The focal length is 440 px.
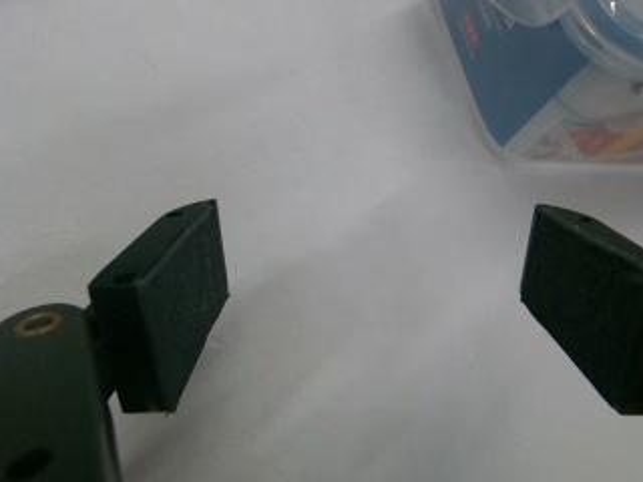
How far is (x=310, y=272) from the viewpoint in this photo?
0.142 metres

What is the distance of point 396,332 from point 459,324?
2.4cm

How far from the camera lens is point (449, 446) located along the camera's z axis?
128mm

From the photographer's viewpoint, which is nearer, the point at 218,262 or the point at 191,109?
the point at 218,262

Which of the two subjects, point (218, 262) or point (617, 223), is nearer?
point (218, 262)

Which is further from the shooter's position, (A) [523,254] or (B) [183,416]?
(A) [523,254]

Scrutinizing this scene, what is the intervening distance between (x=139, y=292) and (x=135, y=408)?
23 mm

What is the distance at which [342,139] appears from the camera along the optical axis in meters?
0.168

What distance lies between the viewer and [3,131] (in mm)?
136

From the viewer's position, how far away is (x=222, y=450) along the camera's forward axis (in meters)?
0.114

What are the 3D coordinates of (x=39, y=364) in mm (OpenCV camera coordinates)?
(-40, 17, 63)

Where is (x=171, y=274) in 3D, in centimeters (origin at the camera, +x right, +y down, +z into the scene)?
(-2.7, 0.6, 8.0)

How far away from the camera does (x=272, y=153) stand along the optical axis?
0.517ft

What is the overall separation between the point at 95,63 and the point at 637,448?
23.1 cm

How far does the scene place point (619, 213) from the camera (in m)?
0.194

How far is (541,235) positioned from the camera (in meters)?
0.096

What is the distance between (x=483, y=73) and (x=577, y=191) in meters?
0.070
